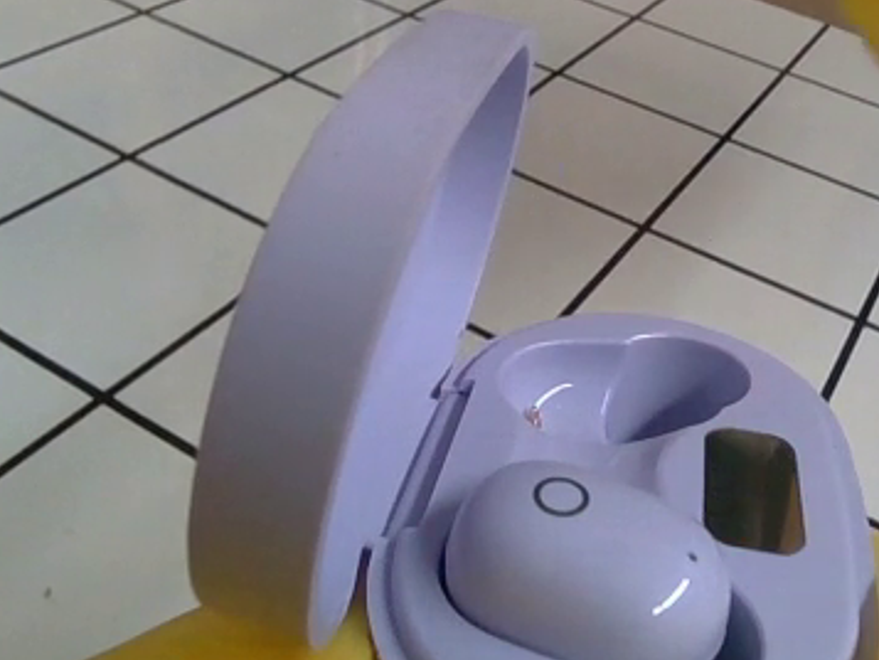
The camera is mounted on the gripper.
Q: Which horizontal direction in the camera image points from the lid @ 365,272 toward the pale earbud @ 569,562: right or left?
(A) left (B) right
A: B
Q: If this shot were printed on clear film and looked at from the back, would the lid @ 365,272 appear on the right or left of the pale earbud @ 569,562?
(A) right (B) left
A: A
